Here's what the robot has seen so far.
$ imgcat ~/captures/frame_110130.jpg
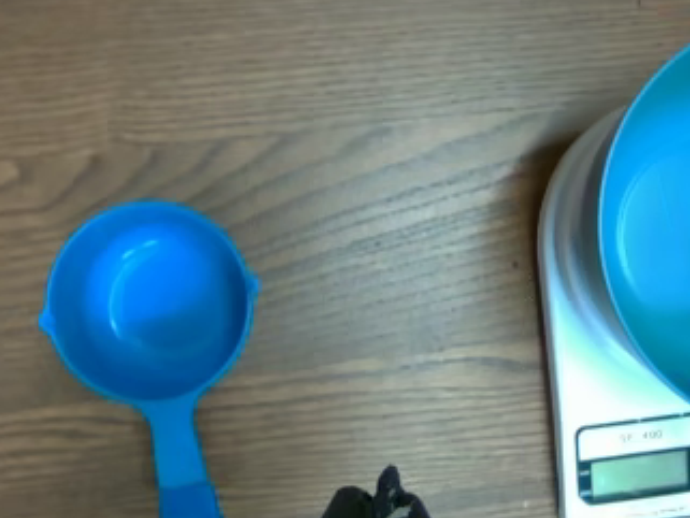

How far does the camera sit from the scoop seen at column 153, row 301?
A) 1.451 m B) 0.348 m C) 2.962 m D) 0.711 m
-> B)
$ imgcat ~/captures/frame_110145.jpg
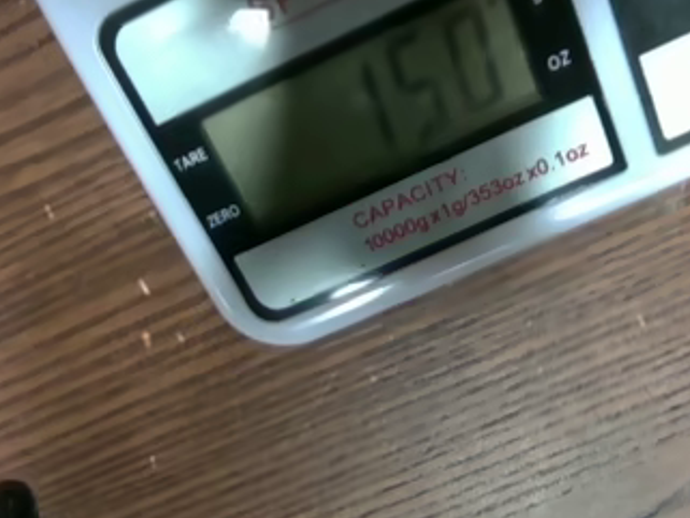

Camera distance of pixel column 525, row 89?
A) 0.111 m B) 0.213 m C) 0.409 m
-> A)
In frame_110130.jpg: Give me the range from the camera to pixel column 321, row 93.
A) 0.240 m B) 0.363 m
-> B)
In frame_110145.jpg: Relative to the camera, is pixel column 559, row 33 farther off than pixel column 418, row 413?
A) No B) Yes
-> A)
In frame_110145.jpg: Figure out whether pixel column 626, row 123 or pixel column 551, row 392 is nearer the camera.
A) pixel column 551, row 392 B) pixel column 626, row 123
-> B)
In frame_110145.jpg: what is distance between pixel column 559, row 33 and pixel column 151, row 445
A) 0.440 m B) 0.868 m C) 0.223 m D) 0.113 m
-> D)
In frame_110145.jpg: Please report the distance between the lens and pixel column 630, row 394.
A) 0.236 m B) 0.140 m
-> B)
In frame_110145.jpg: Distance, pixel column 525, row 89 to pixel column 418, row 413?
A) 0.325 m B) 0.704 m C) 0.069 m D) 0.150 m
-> C)
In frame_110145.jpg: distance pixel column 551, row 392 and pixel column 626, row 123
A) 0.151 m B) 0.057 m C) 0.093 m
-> B)
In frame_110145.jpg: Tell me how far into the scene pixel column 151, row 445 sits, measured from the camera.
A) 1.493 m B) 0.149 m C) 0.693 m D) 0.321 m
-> B)
